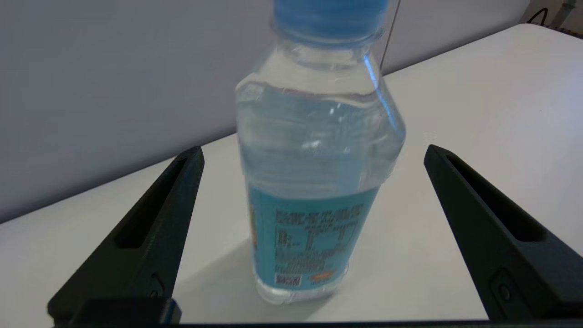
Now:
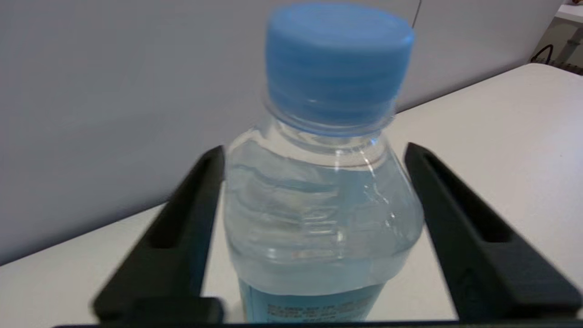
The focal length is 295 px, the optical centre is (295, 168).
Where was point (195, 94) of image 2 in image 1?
[193, 48]
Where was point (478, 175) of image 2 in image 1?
[467, 129]
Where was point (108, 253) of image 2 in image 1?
[118, 204]
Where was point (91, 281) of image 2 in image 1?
[105, 228]
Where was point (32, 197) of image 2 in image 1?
[43, 150]
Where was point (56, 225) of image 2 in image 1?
[67, 179]
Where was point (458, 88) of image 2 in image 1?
[451, 48]
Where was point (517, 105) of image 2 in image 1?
[508, 64]
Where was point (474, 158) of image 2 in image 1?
[464, 114]
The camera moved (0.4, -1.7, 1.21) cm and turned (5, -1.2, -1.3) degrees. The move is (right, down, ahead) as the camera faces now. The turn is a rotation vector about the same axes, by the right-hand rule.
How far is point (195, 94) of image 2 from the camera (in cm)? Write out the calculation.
Same point in image 1: (193, 48)
Lens distortion: small
Without the rotation = (193, 48) rotated by (-5, 1.2, 1.3) degrees = (205, 76)
Parallax in y = 76 − 94 = -18 px
Pixels from centre = 76 − 168 = -92 px
Depth = (focal length × move down − pixels from centre × move ahead) / parallax = (295 × (-1.7) − (-92) × 1.21) / (-18) = (-501.5 − (-111.32)) / (-18) = -390.18 / (-18) = 21.7 cm
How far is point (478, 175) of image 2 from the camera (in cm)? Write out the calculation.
Same point in image 1: (467, 129)
Lens distortion: small
Without the rotation = (467, 129) rotated by (-5, 1.2, 1.3) degrees = (475, 159)
Parallax in y = 159 − 175 = -16 px
Pixels from centre = 159 − 168 = -9 px
Depth = (focal length × move down − pixels from centre × move ahead) / parallax = (295 × (-1.7) − (-9) × 1.21) / (-16) = (-501.5 − (-10.89)) / (-16) = -490.61 / (-16) = 30.7 cm
